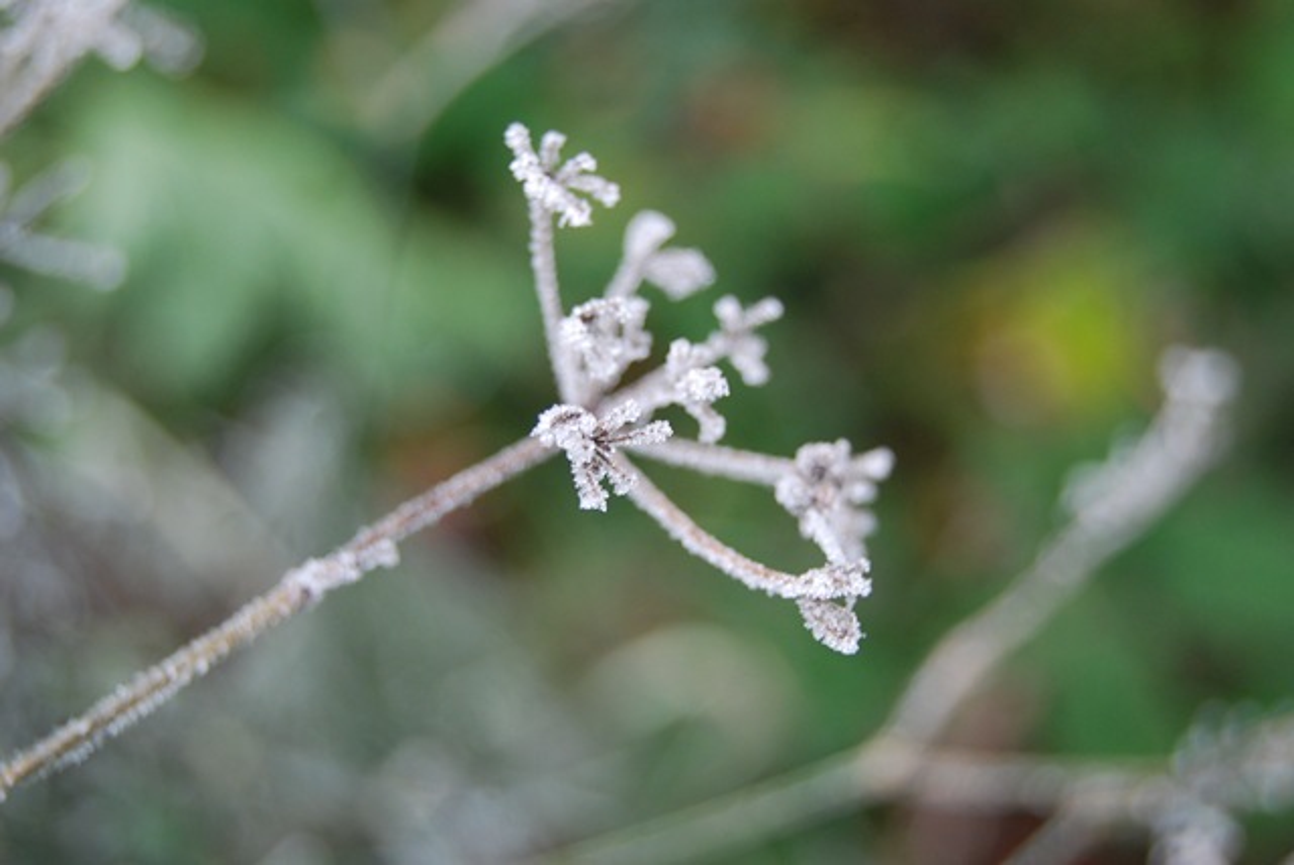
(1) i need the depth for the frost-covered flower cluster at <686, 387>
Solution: 18 centimetres.
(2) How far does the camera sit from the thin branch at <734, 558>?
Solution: 18 centimetres.
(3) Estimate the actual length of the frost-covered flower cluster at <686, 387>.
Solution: 5 centimetres.
